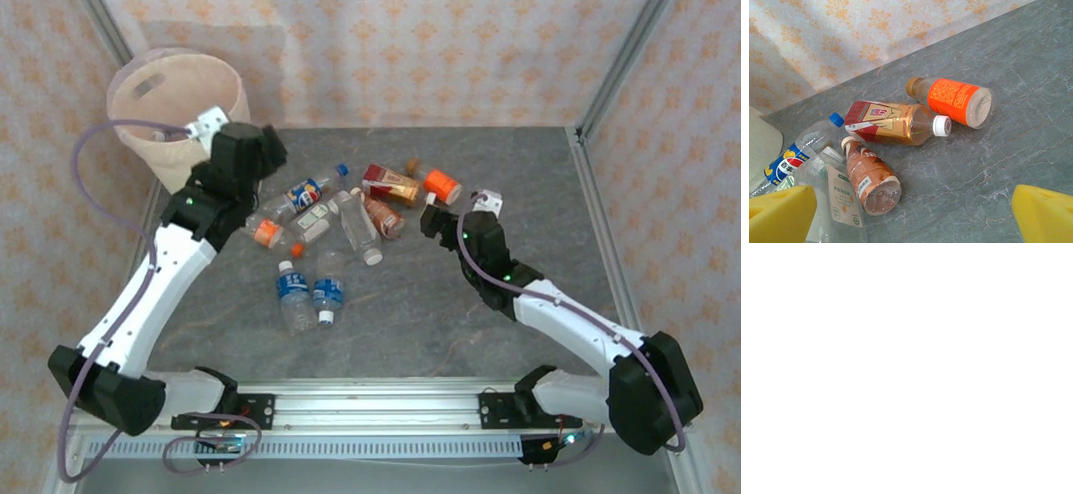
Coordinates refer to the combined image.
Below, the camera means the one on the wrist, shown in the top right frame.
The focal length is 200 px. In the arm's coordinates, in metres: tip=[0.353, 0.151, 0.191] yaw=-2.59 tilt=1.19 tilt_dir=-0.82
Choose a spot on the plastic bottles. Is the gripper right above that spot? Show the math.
Plastic bottles: pixel (901, 127)
Going straight down, the gripper lands at: (985, 242)
Error right in the image ≈ -0.076 m
Error up in the image ≈ 0.142 m
Image right, in the arm's axes = (cos(yaw), sin(yaw)) = (cos(-2.59), sin(-2.59)) = (-0.852, -0.524)
Image up, in the arm's axes = (-sin(yaw), cos(yaw)) = (0.524, -0.852)
Move = error right × image right + error up × image up = -0.076 × (-0.852, -0.524) + 0.142 × (0.524, -0.852) = (0.139, -0.081) m
Goal = tip + move = (0.353, 0.151) + (0.139, -0.081) = (0.492, 0.070) m
Distance to move = √(0.139² + (-0.081)²) = 0.161 m
Lined up (within 0.02 m)? 0.161 ≥ 0.02, so no
